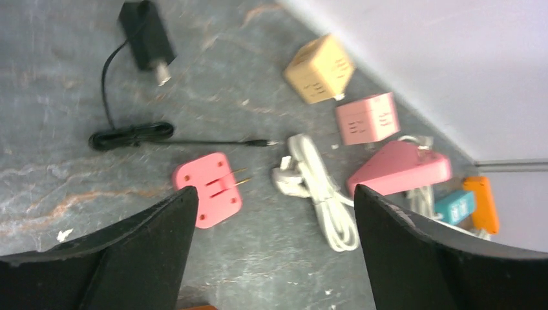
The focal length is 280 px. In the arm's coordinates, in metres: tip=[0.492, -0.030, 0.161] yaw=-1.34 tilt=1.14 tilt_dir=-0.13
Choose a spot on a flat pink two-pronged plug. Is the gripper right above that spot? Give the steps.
Flat pink two-pronged plug: pixel (207, 189)
Spot straight below the gripper: (179, 192)
Error right in the image ≈ 0.021 m
Error up in the image ≈ 0.002 m
Image right, in the arm's axes = (cos(yaw), sin(yaw)) = (cos(-1.34), sin(-1.34)) = (0.229, -0.973)
Image up, in the arm's axes = (-sin(yaw), cos(yaw)) = (0.973, 0.229)
Move = error right × image right + error up × image up = 0.021 × (0.229, -0.973) + 0.002 × (0.973, 0.229) = (0.007, -0.020) m
New position = tip + move = (0.492, -0.030) + (0.007, -0.020) = (0.499, -0.050) m
Distance to move = √(0.007² + (-0.020)²) = 0.021 m
Lined up (within 0.02 m)? 0.021 ≥ 0.02, so no
